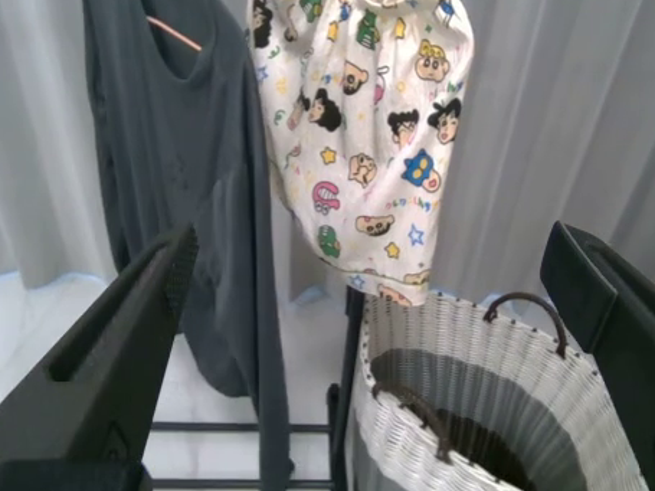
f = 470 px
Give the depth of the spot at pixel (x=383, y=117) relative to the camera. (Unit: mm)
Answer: 573 millimetres
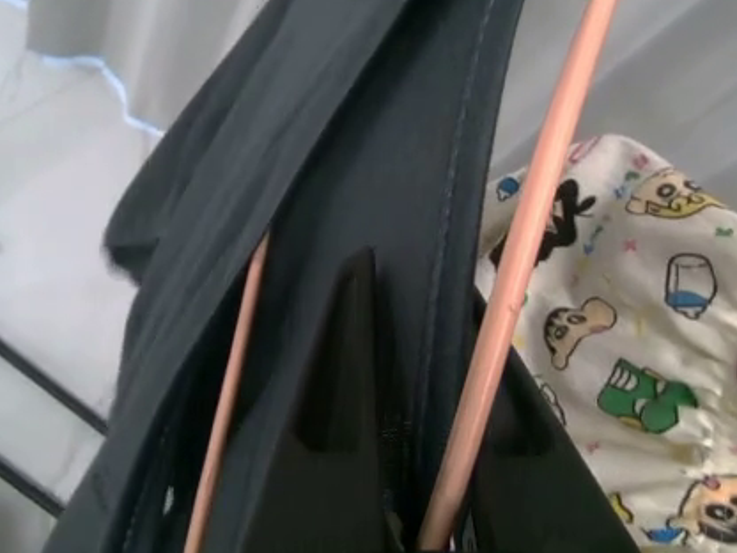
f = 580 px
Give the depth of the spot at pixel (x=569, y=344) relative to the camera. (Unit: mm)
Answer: 337 millimetres
